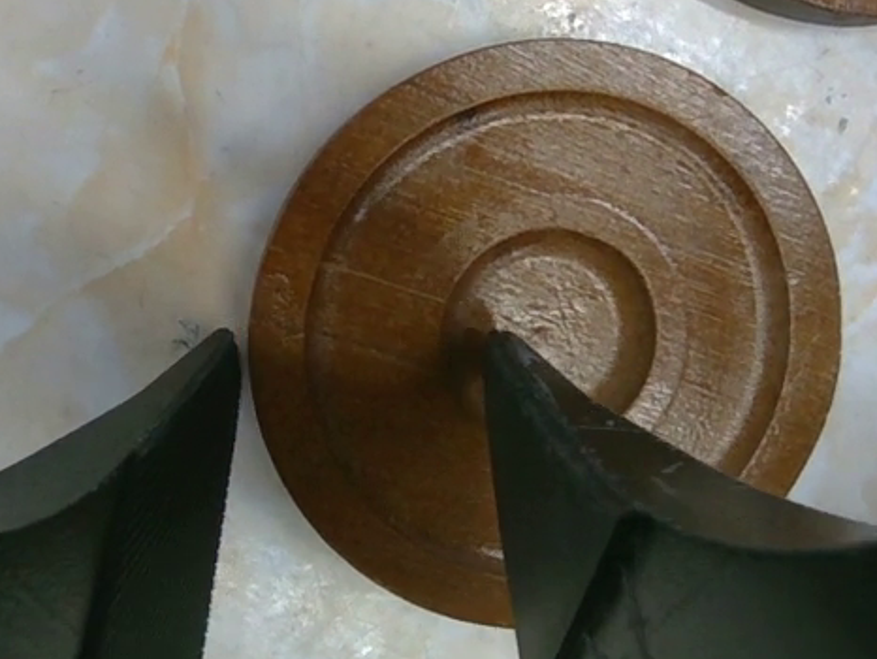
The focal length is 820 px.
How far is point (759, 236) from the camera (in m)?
0.15
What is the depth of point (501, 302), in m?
0.15
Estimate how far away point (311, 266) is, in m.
0.14
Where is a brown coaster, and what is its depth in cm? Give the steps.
Pixel: (554, 198)
Endpoints: (267, 441), (806, 186)
Size in pixels = √((806 − 267)² + (441 − 186)²) = 596 px
Real size ≈ 10.8 cm
Distance = focal length × real size / size in pixels = 820 × 10.8 / 596 = 14.9 cm
